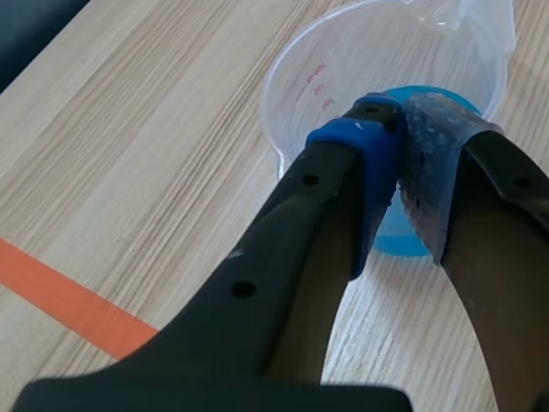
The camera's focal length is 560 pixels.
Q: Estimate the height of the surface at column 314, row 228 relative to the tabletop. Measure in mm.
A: 174
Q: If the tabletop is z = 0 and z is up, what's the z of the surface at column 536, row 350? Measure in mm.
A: 154
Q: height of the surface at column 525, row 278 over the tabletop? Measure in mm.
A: 159
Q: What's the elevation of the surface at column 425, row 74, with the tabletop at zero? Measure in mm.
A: 57
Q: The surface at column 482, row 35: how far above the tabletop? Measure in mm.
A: 75
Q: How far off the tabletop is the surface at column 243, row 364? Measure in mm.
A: 185
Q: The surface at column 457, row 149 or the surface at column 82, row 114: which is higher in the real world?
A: surface at column 457, row 149
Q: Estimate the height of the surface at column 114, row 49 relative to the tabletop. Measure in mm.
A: 0
